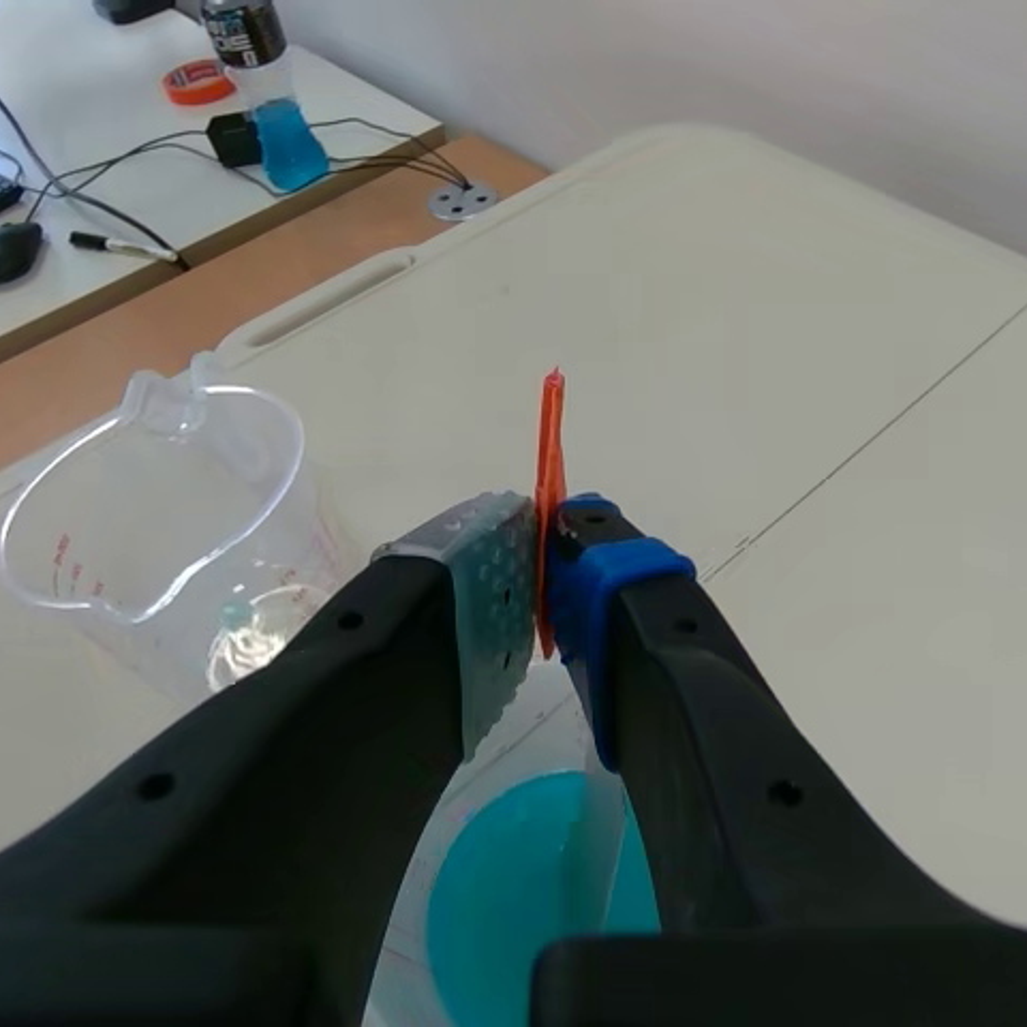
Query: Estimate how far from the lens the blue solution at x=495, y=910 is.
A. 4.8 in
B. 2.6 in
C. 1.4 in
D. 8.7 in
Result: D
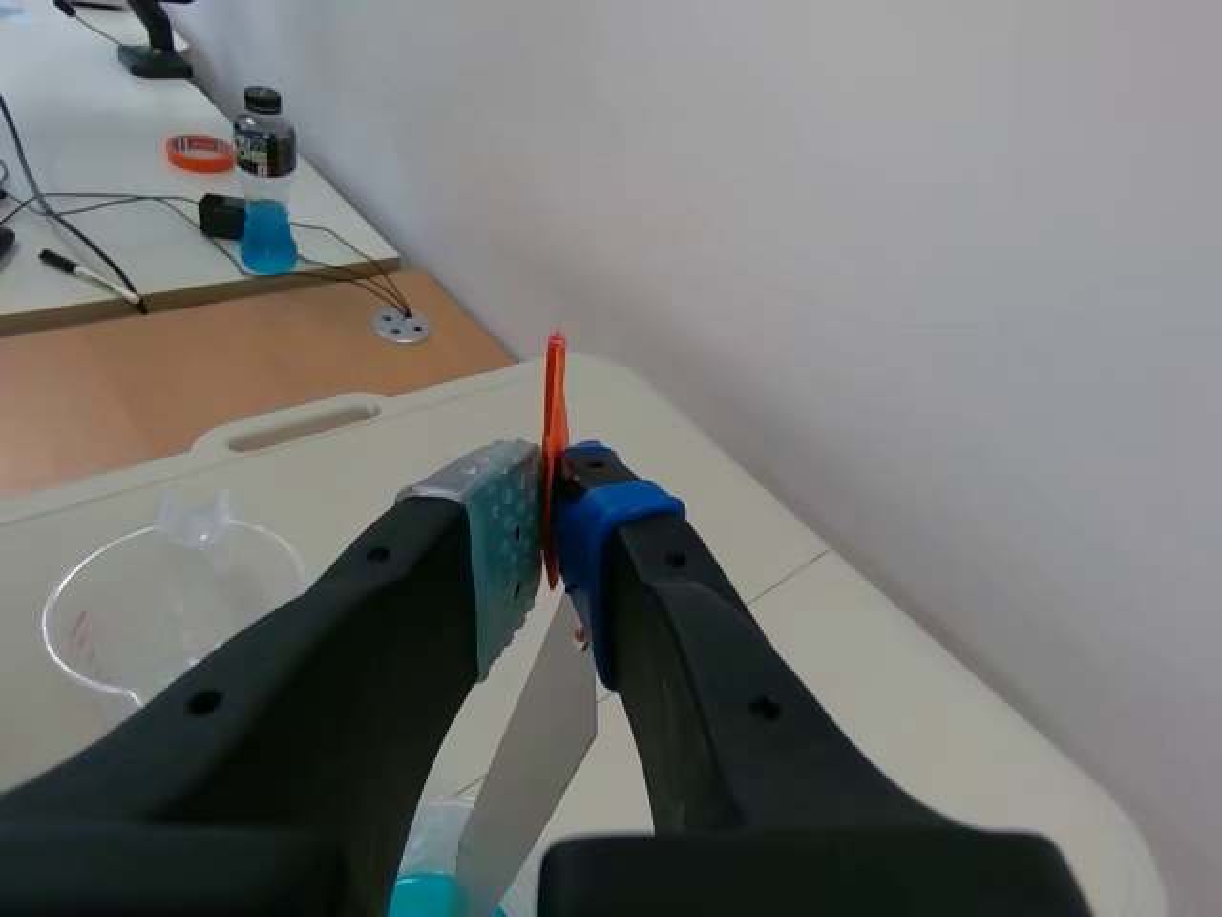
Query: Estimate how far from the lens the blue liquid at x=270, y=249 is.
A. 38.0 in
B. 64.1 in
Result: A
